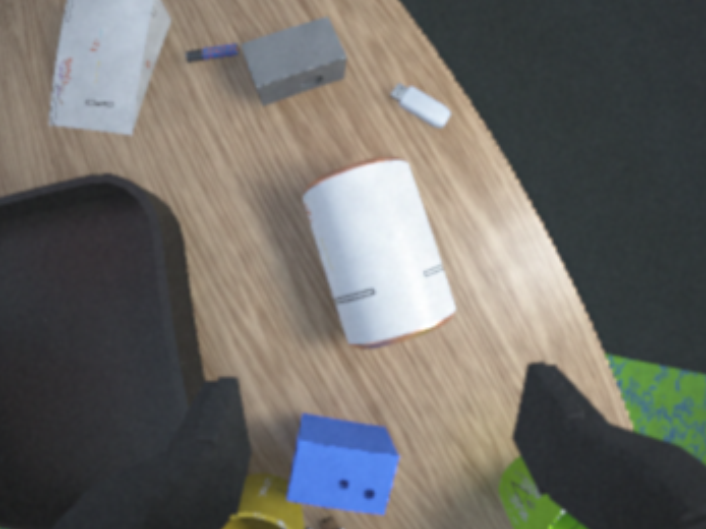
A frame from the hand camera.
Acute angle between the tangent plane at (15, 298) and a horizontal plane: 0 degrees
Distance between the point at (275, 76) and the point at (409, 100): 4 inches
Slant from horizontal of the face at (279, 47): 0 degrees
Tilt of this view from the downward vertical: 5 degrees
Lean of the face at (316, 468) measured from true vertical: 90 degrees
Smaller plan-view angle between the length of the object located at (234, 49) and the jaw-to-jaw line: 4 degrees
